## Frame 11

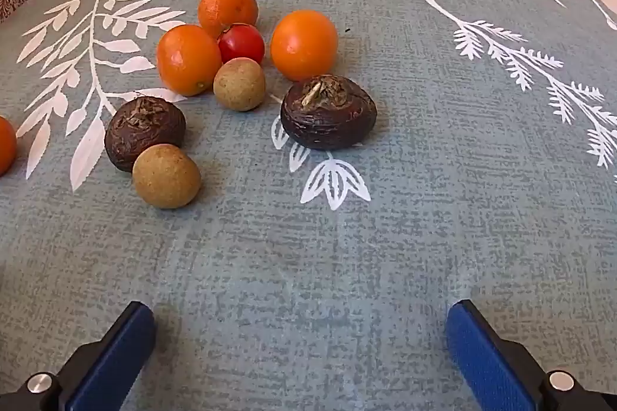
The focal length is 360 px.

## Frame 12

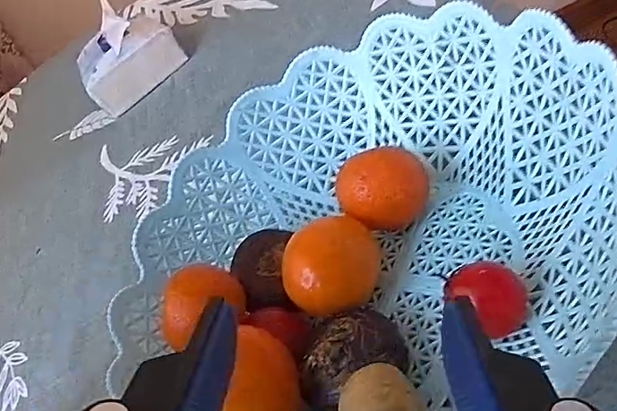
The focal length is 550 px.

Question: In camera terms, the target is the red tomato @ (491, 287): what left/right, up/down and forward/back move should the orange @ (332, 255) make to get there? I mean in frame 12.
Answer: 5.1 cm right, 0.7 cm down, 3.0 cm back

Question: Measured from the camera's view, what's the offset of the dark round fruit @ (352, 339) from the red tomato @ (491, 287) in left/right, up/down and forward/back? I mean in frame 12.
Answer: 4.4 cm left, 2.0 cm down, 1.4 cm forward

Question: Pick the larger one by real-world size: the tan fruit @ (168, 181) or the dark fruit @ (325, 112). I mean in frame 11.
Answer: The dark fruit

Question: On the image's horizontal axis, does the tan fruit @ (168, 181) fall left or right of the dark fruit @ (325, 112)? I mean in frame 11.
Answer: Left

